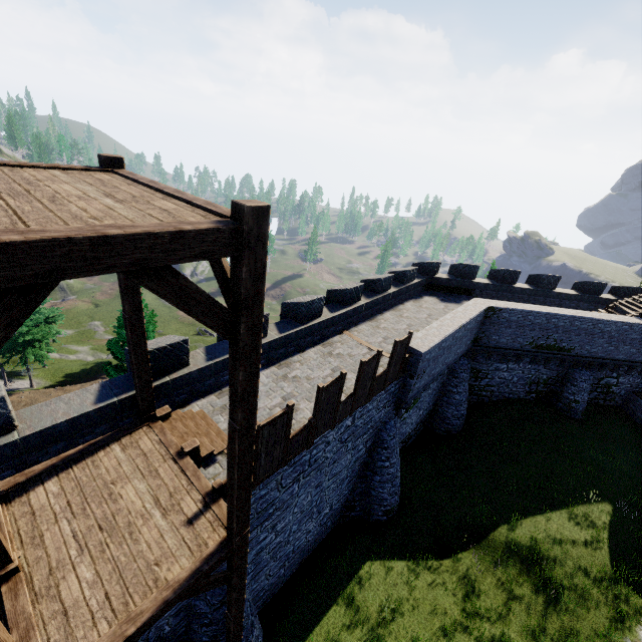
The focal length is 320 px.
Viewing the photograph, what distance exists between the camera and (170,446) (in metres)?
7.53

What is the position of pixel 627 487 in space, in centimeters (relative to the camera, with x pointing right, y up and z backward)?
(1587, -860, -1662)

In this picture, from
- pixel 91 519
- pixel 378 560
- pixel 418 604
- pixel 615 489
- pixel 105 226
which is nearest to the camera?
pixel 105 226

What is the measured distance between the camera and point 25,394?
33500 millimetres

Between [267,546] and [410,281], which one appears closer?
[267,546]

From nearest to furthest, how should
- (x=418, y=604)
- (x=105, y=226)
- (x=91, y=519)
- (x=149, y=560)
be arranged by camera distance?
1. (x=105, y=226)
2. (x=149, y=560)
3. (x=91, y=519)
4. (x=418, y=604)

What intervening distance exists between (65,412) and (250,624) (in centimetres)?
788

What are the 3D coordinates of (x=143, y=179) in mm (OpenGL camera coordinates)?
(-2713, 2175, -4918)

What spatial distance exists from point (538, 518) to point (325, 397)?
13764mm

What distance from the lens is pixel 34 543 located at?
555 centimetres

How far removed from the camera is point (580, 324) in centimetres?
1889

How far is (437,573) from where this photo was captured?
13508 millimetres

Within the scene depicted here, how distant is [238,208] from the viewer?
320cm

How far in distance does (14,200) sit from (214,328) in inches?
85.0

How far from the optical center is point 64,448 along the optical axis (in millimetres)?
7664

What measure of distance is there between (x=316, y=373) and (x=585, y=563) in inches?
533

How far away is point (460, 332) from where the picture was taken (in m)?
15.7

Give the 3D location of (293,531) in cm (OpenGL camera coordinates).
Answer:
(-97, -742, -1134)

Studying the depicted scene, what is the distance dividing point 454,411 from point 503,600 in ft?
30.6

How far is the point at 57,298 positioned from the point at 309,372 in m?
81.6

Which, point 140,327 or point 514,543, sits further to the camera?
point 514,543

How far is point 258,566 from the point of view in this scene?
1029cm

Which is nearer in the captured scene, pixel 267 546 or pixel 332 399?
pixel 332 399
